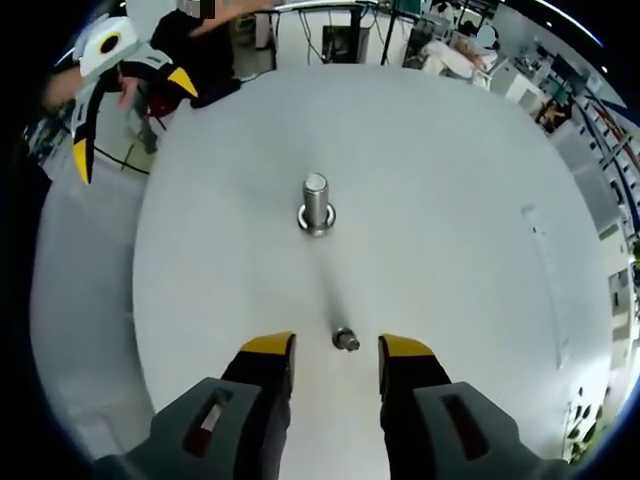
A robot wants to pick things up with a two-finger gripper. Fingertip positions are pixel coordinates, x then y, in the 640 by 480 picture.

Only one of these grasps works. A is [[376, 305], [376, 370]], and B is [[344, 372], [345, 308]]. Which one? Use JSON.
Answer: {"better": "B", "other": "misses"}

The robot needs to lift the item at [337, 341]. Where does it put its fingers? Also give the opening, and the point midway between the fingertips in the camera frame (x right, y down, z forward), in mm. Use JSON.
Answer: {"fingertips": [[317, 346], [375, 335]], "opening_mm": 49, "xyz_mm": [16, 81, 164]}

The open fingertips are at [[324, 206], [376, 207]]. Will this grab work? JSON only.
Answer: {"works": false, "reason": "finger_hits_object"}

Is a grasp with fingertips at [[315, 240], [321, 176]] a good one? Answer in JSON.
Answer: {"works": true}

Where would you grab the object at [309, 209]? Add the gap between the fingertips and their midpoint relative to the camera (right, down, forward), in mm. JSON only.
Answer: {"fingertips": [[291, 207], [340, 206]], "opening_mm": 40, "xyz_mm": [-9, -31, 172]}

